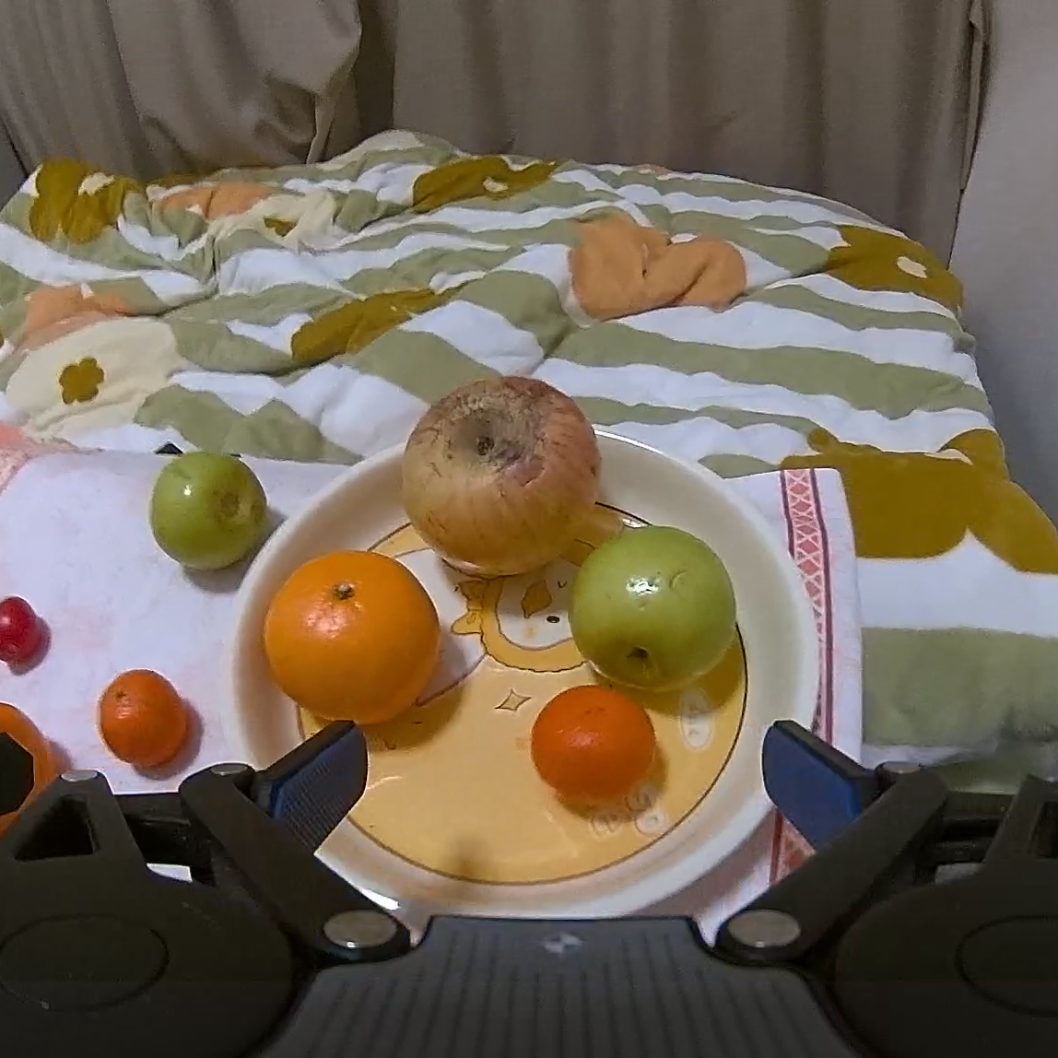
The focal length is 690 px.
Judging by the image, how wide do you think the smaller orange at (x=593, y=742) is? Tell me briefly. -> Close to 3.7 centimeters.
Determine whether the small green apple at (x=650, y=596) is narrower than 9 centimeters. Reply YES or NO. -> YES
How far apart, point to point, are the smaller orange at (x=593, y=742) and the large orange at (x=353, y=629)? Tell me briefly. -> Approximately 7.9 centimeters.
